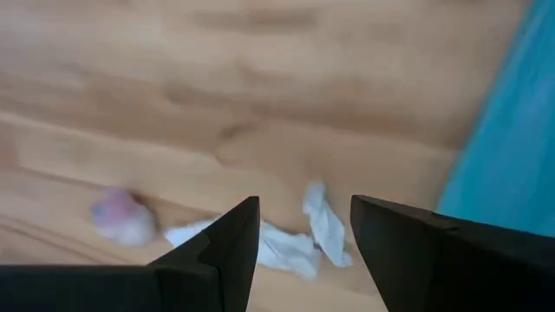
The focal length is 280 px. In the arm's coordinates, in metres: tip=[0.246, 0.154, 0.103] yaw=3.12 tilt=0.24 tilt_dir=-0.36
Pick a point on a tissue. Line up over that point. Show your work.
Tissue: pixel (290, 238)
Spot straight below the gripper: (325, 143)
Gap right in the image ~ -0.023 m
Gap up in the image ~ -0.081 m
Image right, in the arm's axes = (cos(yaw), sin(yaw)) = (cos(3.12), sin(3.12)) = (-1.000, 0.022)
Image up, in the arm's axes = (-sin(yaw), cos(yaw)) = (-0.022, -1.000)
Move = gap right * image right + gap up * image up = -0.023 * (-1.000, 0.022) + (-0.081) * (-0.022, -1.000) = (0.025, 0.080) m
Target = tip + move = (0.246, 0.154) + (0.025, 0.080) = (0.271, 0.234) m
Distance to move = sqrt(0.025**2 + 0.080**2) = 0.084 m
Lined up already (within 0.02 m)? 0.084 >= 0.02, so no
